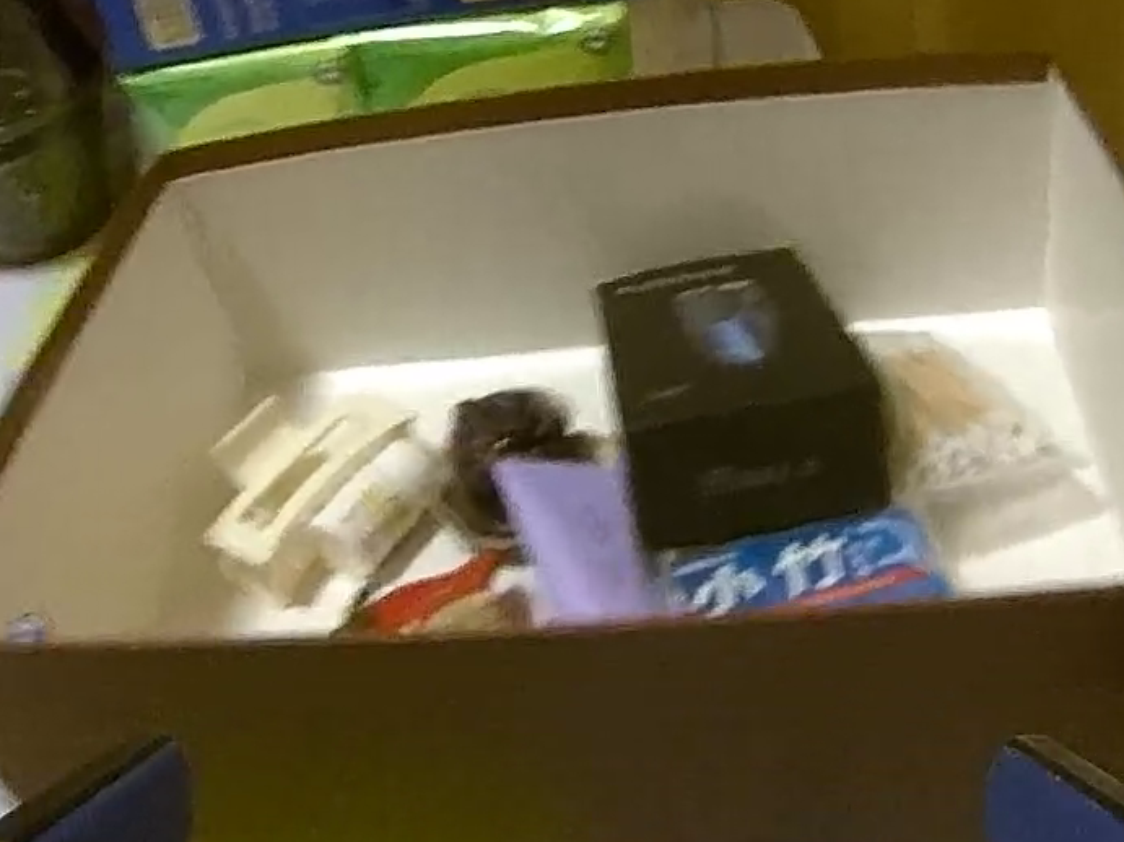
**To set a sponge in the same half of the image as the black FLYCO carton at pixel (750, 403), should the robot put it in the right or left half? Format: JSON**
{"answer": "right"}

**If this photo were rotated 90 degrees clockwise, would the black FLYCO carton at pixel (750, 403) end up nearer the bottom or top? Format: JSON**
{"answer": "bottom"}

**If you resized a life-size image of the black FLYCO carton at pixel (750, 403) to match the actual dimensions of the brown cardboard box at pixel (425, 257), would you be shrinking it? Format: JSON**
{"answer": "no"}

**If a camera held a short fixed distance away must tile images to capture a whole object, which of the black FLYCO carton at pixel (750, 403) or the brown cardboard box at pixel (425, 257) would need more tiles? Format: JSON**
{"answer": "the brown cardboard box"}

